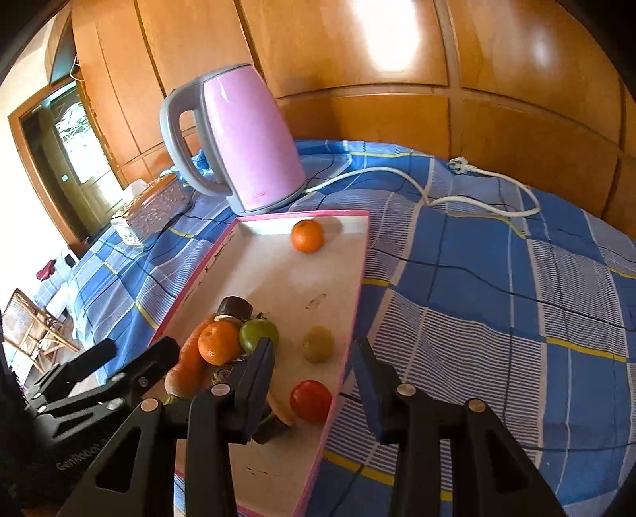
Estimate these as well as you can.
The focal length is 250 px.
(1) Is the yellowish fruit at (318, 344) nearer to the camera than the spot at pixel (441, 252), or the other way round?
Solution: The yellowish fruit at (318, 344)
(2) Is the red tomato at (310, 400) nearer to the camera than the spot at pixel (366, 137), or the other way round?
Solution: The red tomato at (310, 400)
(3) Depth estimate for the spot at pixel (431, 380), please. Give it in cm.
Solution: Around 15.8 centimetres
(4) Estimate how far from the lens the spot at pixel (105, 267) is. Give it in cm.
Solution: Around 44.1 centimetres
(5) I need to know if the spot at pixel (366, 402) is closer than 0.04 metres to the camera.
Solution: No
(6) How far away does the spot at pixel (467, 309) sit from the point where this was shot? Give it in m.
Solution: Around 0.192 metres
